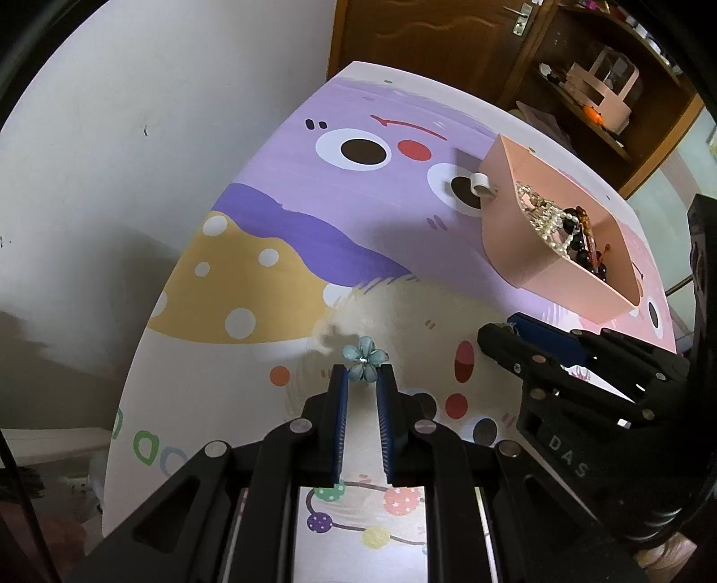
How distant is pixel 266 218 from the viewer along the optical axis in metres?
0.172

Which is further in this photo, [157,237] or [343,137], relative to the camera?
[157,237]

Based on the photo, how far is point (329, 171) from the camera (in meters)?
0.199

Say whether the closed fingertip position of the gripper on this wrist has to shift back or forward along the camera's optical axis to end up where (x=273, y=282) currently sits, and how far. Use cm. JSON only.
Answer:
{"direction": "forward", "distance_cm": 2.5}

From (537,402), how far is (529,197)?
0.699 feet

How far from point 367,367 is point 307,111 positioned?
260 millimetres

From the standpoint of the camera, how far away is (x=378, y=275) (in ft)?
0.550

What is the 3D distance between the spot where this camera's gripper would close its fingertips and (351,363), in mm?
8

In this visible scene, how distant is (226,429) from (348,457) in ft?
0.211

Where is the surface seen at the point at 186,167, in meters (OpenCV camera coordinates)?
(-0.452, -0.365, 0.567)

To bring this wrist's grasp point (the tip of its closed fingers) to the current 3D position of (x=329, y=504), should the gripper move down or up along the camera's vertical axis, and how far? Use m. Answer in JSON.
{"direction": "down", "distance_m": 0.066}

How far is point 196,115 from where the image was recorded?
0.491 meters

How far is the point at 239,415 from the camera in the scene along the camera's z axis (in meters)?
0.124

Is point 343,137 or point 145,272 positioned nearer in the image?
point 343,137

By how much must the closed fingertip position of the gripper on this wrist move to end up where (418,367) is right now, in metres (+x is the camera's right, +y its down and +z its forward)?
(0.035, 0.000, 0.018)

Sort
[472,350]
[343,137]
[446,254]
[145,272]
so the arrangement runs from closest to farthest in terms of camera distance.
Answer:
[472,350] < [446,254] < [343,137] < [145,272]

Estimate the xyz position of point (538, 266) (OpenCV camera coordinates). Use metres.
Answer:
(0.123, -0.026, 0.156)

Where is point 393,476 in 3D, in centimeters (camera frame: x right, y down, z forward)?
(1.1, 4.9, 6.7)

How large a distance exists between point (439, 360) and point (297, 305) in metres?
0.087

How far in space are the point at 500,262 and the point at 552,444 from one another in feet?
0.469

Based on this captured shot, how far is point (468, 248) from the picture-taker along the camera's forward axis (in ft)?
0.621

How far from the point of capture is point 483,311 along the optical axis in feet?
0.557

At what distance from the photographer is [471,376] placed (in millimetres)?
151

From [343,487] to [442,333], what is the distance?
10.3 centimetres

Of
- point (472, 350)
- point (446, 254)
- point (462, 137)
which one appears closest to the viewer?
point (472, 350)

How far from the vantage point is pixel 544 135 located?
1.121ft

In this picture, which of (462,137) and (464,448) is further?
(462,137)
